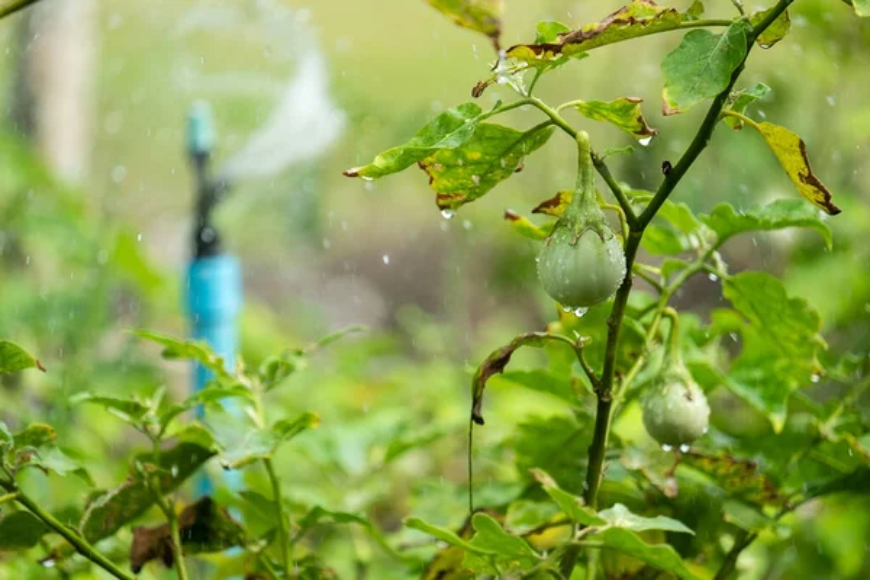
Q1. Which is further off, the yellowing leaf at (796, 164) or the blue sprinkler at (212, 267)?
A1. The blue sprinkler

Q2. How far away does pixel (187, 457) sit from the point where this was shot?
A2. 35.1 inches

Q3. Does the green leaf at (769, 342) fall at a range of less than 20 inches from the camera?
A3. No

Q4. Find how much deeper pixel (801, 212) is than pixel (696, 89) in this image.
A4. 7.1 inches

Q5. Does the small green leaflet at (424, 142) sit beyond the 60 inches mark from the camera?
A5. No

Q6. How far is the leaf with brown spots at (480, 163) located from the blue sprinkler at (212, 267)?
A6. 27.7 inches

